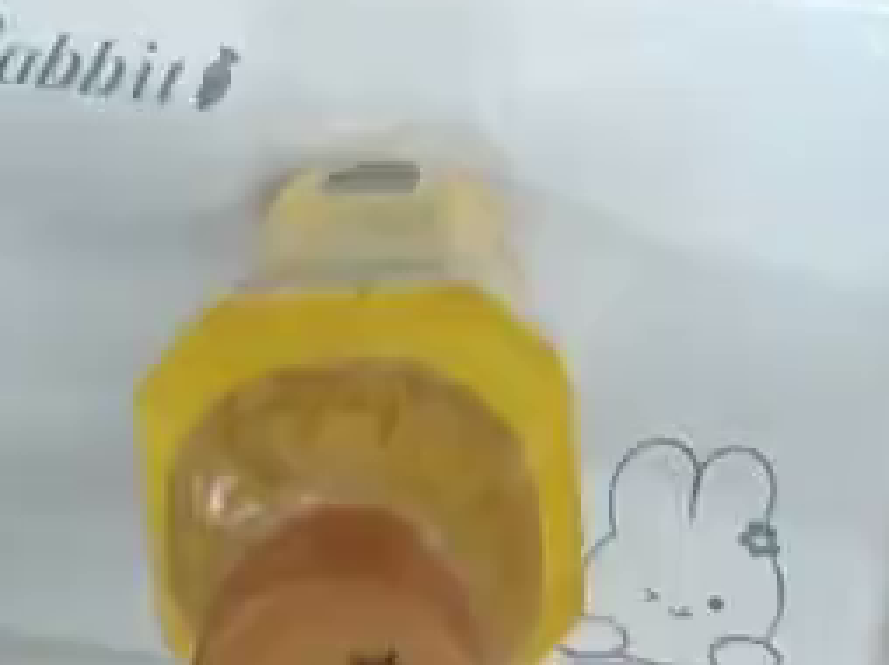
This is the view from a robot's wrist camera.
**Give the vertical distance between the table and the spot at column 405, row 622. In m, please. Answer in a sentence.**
Its height is 0.208 metres.

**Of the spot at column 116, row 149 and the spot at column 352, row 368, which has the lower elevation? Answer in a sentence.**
The spot at column 116, row 149 is lower.

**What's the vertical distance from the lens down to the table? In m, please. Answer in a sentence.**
The camera is at 0.341 metres.

